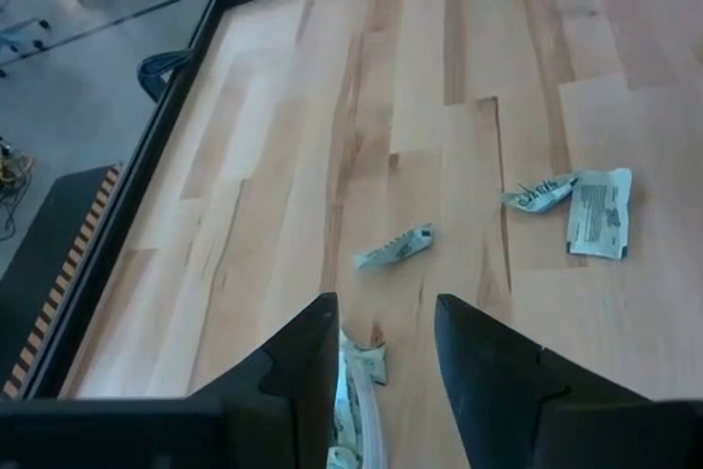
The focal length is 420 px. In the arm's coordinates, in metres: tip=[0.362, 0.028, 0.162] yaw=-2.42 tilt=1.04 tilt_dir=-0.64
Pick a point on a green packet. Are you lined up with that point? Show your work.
Green packet: pixel (535, 199)
Where the gripper would land, going straight down: (466, 438)
Offset right in the image ≈ 0.069 m
Offset up in the image ≈ 0.131 m
Image right, in the arm's axes = (cos(yaw), sin(yaw)) = (cos(-2.42), sin(-2.42)) = (-0.751, -0.661)
Image up, in the arm's axes = (-sin(yaw), cos(yaw)) = (0.661, -0.751)
Move = offset right · image right + offset up · image up = 0.069 · (-0.751, -0.661) + 0.131 · (0.661, -0.751) = (0.035, -0.144) m
New position = tip + move = (0.362, 0.028) + (0.035, -0.144) = (0.397, -0.116) m
Distance to move = √(0.035² + (-0.144)²) = 0.148 m
Lined up (within 0.02 m)? 0.148 ≥ 0.02, so no
